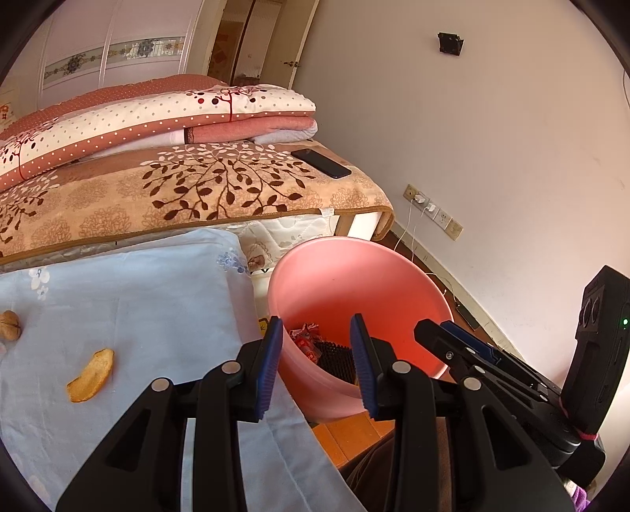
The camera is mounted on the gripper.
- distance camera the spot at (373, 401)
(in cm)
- It's roughly 6.9 centimeters from the lens.
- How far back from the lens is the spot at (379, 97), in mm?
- The depth is 1325 millimeters.
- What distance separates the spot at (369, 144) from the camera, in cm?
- 152.0 centimeters or so.
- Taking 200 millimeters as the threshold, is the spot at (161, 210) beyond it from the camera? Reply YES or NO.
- YES
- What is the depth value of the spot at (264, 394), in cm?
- About 7.3 centimeters.
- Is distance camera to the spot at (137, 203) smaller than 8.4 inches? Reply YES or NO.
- NO
